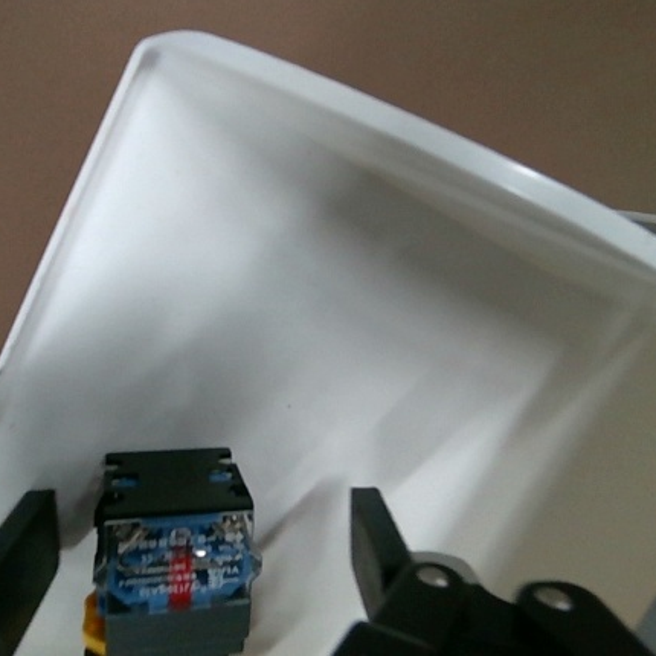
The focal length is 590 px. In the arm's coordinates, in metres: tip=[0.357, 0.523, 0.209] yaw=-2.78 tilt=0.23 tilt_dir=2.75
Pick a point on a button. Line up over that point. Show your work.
Button: pixel (174, 556)
Where the gripper would land: (204, 507)
Gap right in the image ≈ -0.010 m
Gap up in the image ≈ 0.011 m (as if seen from straight overhead; perspective puts the point's pixel below the landing spot)
Image right, in the arm's axes = (cos(yaw), sin(yaw)) = (cos(-2.78), sin(-2.78)) = (-0.935, -0.354)
Image up, in the arm's axes = (-sin(yaw), cos(yaw)) = (0.354, -0.935)
Move = gap right · image right + gap up · image up = -0.010 · (-0.935, -0.354) + 0.011 · (0.354, -0.935) = (0.013, -0.007) m
Goal = tip + move = (0.357, 0.523) + (0.013, -0.007) = (0.370, 0.516) m
Length of the move = √(0.013² + (-0.007)²) = 0.015 m
Lined up before moving (within 0.02 m)? 0.015 < 0.02, so yes
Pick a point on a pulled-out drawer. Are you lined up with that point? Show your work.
Pulled-out drawer: pixel (255, 307)
Where the gripper would land: (204, 507)
Gap right in the image ≈ 0.015 m
Gap up in the image ≈ 0.059 m
Image right, in the arm's axes = (cos(yaw), sin(yaw)) = (cos(-2.78), sin(-2.78)) = (-0.935, -0.354)
Image up, in the arm's axes = (-sin(yaw), cos(yaw)) = (0.354, -0.935)
Move = gap right · image right + gap up · image up = 0.015 · (-0.935, -0.354) + 0.059 · (0.354, -0.935) = (0.007, -0.060) m
Goal = tip + move = (0.357, 0.523) + (0.007, -0.060) = (0.364, 0.463) m
Length of the move = √(0.007² + (-0.060)²) = 0.060 m
Lined up (within 0.02 m)? 0.060 ≥ 0.02, so no
